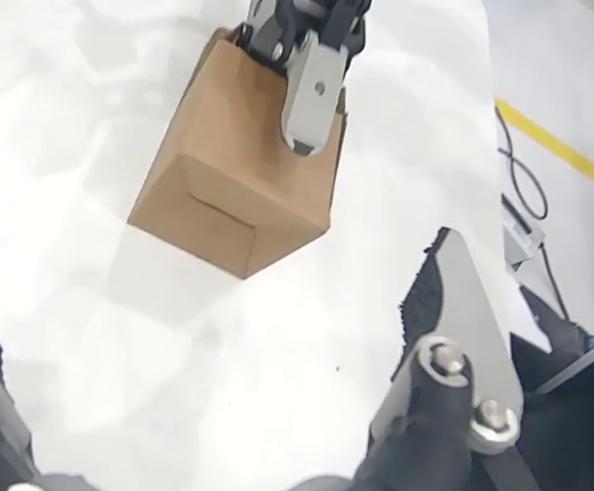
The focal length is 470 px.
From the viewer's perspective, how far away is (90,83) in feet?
0.872

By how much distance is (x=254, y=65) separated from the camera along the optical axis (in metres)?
0.243

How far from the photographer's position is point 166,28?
317 mm

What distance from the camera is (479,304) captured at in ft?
0.356

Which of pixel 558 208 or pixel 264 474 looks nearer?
pixel 264 474

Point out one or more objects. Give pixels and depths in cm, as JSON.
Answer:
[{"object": "carton", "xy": [234, 173], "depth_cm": 21.1}]

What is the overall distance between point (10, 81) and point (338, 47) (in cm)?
18.3

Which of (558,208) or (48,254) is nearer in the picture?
(48,254)

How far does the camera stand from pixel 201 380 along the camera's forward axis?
250mm

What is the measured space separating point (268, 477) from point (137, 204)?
162 mm

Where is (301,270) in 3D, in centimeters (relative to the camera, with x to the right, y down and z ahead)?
(0.2, 1.6, 31.8)

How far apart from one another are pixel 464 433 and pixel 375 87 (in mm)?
407

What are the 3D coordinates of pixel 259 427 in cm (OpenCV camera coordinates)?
(-2.1, 9.9, 26.2)

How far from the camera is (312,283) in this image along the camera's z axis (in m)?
0.319

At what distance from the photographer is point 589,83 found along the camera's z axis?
239.4 cm

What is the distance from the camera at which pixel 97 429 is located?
0.210 metres

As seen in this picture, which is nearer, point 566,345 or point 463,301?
point 463,301

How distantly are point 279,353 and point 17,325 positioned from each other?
149 millimetres
